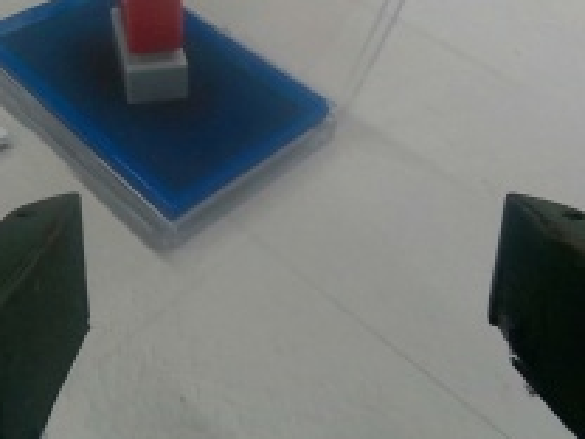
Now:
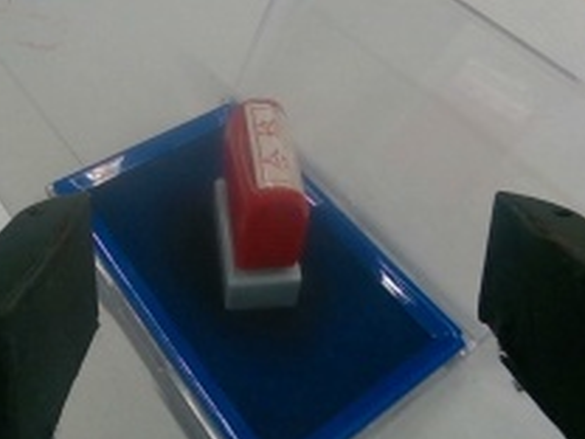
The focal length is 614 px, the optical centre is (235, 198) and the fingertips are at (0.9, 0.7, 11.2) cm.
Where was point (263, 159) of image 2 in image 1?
out of view
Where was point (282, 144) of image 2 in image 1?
out of view
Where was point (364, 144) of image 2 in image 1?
out of view
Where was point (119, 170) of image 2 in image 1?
[25, 22]
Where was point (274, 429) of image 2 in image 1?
[174, 174]
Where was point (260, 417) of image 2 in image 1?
[162, 169]
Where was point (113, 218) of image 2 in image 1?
[25, 53]
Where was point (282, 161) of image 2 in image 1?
out of view
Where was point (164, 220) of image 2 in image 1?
[70, 52]
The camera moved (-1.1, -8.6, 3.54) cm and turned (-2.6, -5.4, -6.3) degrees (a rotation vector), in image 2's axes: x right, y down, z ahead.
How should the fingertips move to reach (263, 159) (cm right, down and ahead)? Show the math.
In image 1: out of view, so can't triangulate
Depth by eye: about 16.8 cm
Right of the camera = (x - centre x) * depth / focal length = (263 - 235) * 16.8 / 614 = 0.8 cm
Down from the camera = (y - centre y) * depth / focal length = (159 - 198) * 16.8 / 614 = -1.1 cm
From the fingertips = (right, down, depth) - fingertips = (0.8, -1.1, 16.8) - (0.9, 0.7, 11.2) = (-0.1, -1.8, 5.6) cm
Between the fingers? no
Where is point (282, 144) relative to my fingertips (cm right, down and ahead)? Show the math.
In image 1: out of view, so can't triangulate
Depth by eye: about 17.4 cm
Right of the camera = (x - centre x) * depth / focal length = (282 - 235) * 17.4 / 614 = 1.3 cm
Down from the camera = (y - centre y) * depth / focal length = (144 - 198) * 17.4 / 614 = -1.5 cm
From the fingertips = (right, down, depth) - fingertips = (1.3, -1.5, 17.4) - (0.9, 0.7, 11.2) = (0.4, -2.2, 6.2) cm
Between the fingers? no
